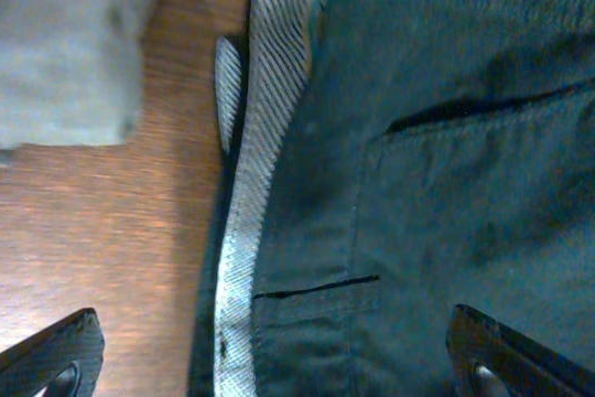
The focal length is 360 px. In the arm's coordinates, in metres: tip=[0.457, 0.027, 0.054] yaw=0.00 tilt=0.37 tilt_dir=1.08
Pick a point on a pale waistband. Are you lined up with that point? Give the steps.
Pale waistband: pixel (259, 199)
Spot straight below the gripper: (250, 261)
Gap right in the image ≈ 0.003 m
Gap up in the image ≈ 0.026 m
Image right, in the arm's axes = (cos(yaw), sin(yaw)) = (cos(0.00), sin(0.00)) = (1.000, 0.000)
Image up, in the arm's axes = (-sin(yaw), cos(yaw)) = (0.000, 1.000)
Move = gap right * image right + gap up * image up = 0.003 * (1.000, 0.000) + 0.026 * (0.000, 1.000) = (0.003, 0.026) m
Goal = tip + move = (0.457, 0.027) + (0.003, 0.026) = (0.460, 0.053) m
Distance to move = sqrt(0.003^2 + 0.026^2) = 0.026 m
Lined up (within 0.02 m)? 0.026 >= 0.02, so no
